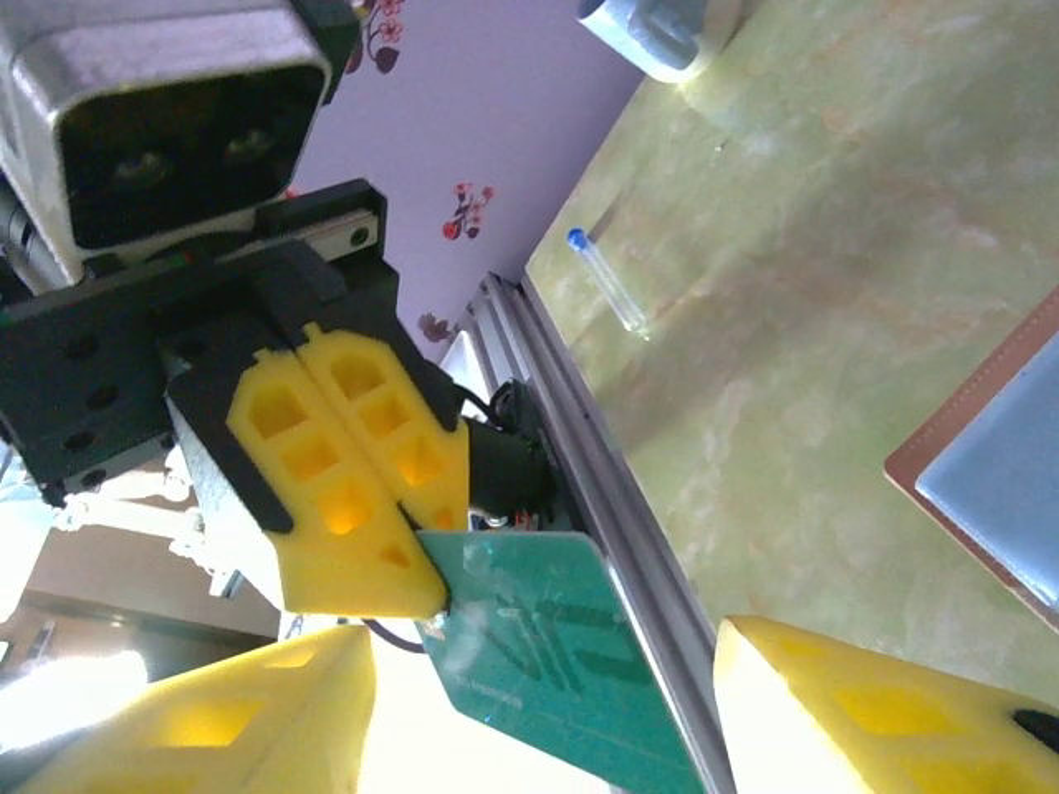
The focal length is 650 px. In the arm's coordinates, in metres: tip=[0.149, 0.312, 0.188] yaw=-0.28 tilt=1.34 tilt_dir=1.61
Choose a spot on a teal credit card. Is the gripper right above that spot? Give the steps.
Teal credit card: at (535, 652)
Spot straight below the gripper: (608, 667)
Offset right in the image ≈ -0.019 m
Offset up in the image ≈ 0.008 m
Image right, in the arm's axes = (cos(yaw), sin(yaw)) = (cos(-0.28), sin(-0.28)) = (0.961, -0.276)
Image up, in the arm's axes = (-sin(yaw), cos(yaw)) = (0.276, 0.961)
Move = offset right × image right + offset up × image up = -0.019 × (0.961, -0.276) + 0.008 × (0.276, 0.961) = (-0.016, 0.013) m
New position = tip + move = (0.149, 0.312) + (-0.016, 0.013) = (0.133, 0.325) m
Length of the move = √((-0.016)² + 0.013²) = 0.021 m
Lined up (within 0.02 m)? 0.021 ≥ 0.02, so no
